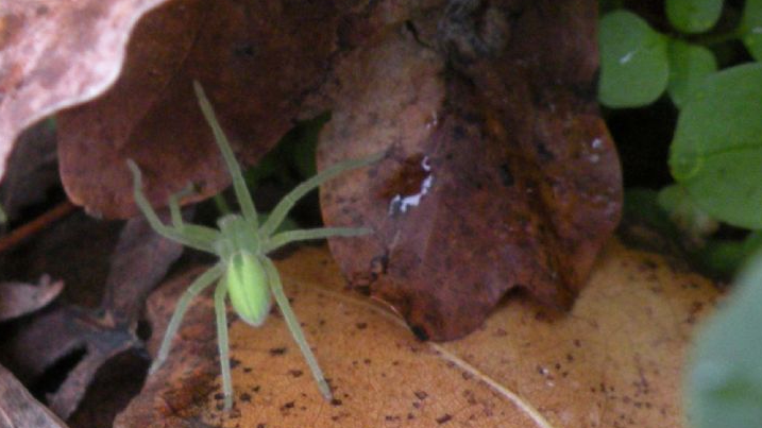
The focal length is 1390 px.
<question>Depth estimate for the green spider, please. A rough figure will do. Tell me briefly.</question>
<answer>12 centimetres.</answer>
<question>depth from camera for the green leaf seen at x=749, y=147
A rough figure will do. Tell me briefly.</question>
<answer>13 centimetres from the camera.</answer>
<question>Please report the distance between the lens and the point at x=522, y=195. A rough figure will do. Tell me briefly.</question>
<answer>13 centimetres or so.</answer>
